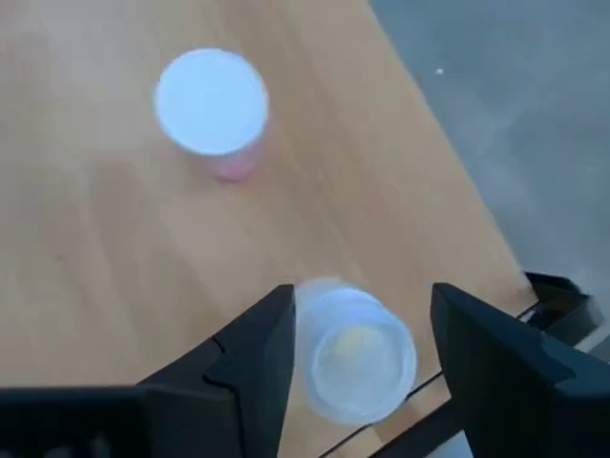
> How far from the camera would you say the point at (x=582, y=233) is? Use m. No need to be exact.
1.2 m
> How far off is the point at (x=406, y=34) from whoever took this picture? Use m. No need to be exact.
1.2 m
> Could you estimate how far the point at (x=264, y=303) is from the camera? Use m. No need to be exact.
0.1 m
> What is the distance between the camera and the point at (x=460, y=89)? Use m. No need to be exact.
1.2 m
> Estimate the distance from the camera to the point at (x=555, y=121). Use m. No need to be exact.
1.2 m
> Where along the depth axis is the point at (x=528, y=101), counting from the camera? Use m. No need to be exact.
1.2 m
